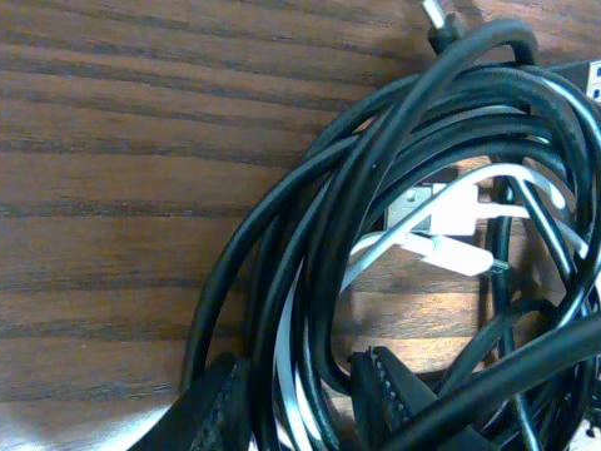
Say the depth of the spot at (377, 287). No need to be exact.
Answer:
11 cm
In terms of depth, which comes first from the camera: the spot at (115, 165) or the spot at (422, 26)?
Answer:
the spot at (115, 165)
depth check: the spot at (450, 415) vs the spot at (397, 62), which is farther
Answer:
the spot at (397, 62)
